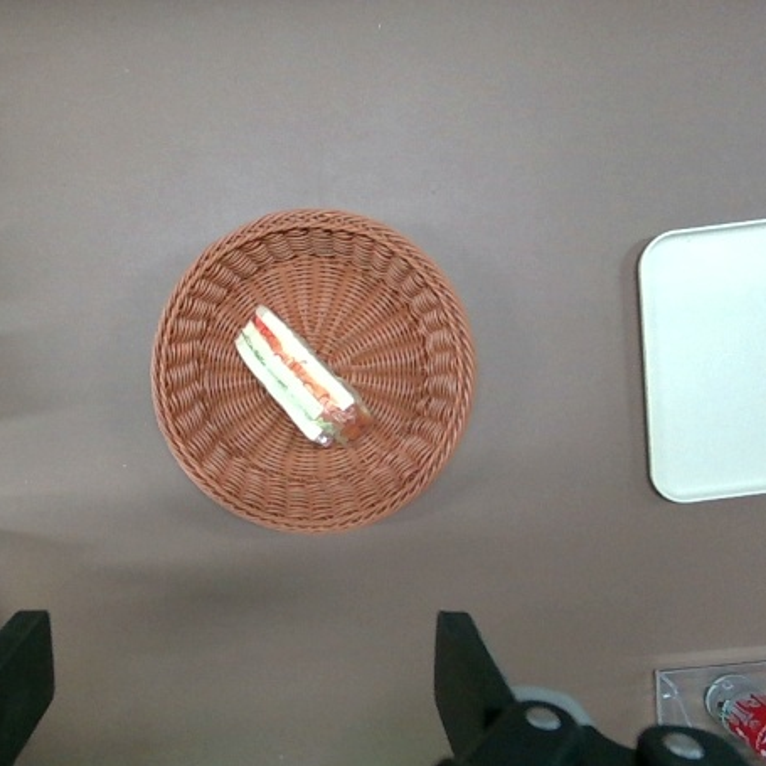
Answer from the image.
Prompt: If a lid made to fit the basket @ x=201, y=361 were put over the sandwich, would it be too small?
Response: No

Prompt: Would turning the camera right swing it toward or away from the tray @ x=741, y=361?
Response: Toward

Prompt: Which side edge of the image is the tray @ x=741, y=361 not close to, left or right?
Response: Left

